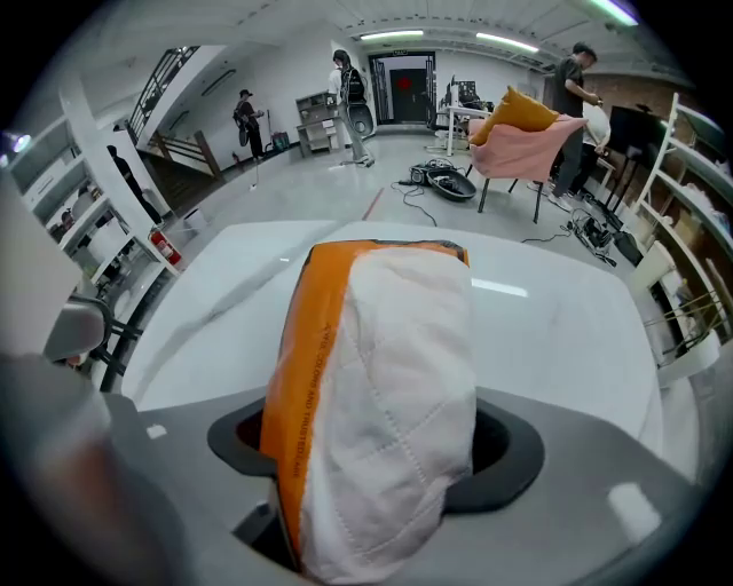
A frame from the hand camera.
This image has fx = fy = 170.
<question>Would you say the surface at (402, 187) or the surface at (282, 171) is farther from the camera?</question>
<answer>The surface at (282, 171)</answer>
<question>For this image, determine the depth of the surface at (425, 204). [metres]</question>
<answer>1.15 metres</answer>
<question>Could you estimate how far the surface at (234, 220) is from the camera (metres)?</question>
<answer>1.55 metres</answer>
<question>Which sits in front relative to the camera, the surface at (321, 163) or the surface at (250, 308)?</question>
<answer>The surface at (250, 308)</answer>
